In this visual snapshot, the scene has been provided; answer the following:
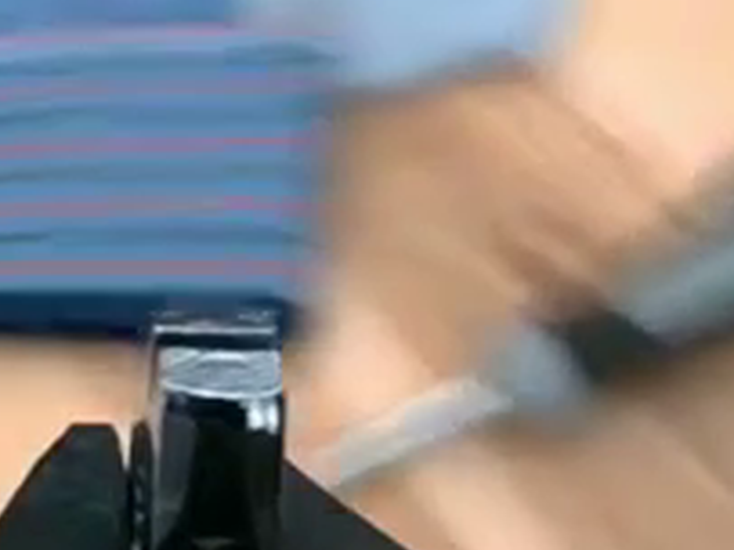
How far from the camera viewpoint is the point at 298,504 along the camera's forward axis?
0.09 metres

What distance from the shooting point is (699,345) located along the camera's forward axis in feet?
0.83

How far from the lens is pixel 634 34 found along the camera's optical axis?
28.7 centimetres

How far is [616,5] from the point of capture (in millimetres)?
291

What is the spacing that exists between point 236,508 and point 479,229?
7.63 inches

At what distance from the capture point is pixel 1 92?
270mm

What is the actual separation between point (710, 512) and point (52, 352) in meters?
0.14

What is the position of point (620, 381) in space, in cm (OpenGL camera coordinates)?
(4.7, -2.1, -25.2)

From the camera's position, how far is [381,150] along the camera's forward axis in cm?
27.8

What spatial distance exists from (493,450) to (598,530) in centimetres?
2.4

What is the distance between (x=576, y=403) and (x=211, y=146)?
0.305ft

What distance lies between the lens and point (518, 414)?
249 millimetres

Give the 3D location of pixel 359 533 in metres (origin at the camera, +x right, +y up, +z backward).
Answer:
(-0.001, -0.018, -0.084)

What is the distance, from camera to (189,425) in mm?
79

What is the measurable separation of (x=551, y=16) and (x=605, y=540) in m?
0.12

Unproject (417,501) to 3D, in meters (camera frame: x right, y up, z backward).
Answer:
(0.009, -0.045, -0.243)

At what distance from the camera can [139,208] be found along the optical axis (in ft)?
0.85
